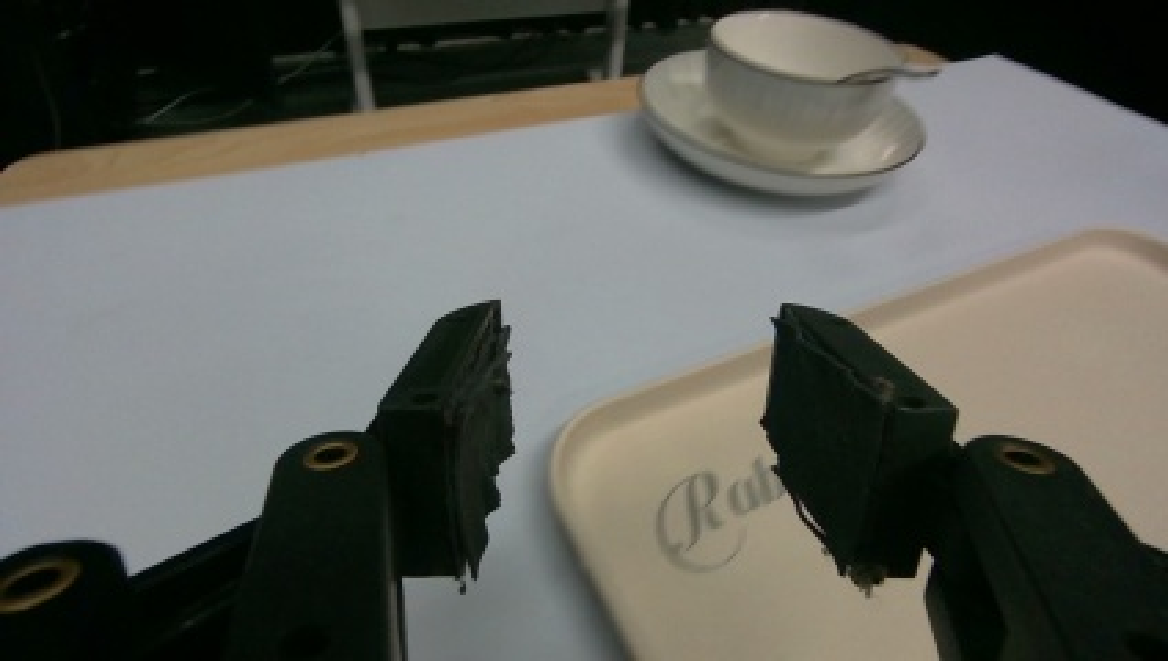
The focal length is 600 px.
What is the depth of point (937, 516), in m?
0.076
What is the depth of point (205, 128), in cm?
159.3
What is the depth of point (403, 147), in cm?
37.4
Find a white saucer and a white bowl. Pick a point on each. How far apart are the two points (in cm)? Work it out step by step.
White saucer: pixel (885, 147), depth ≈ 37.4 cm
White bowl: pixel (780, 53), depth ≈ 39.5 cm
Gap across the image ≈ 9.0 cm
Depth gap = 39.5 - 37.4 = 2.1 cm
Straight-line distance = √(gap across the image² + depth gap²) = √(9.0² + 2.1²) = 9.2 cm
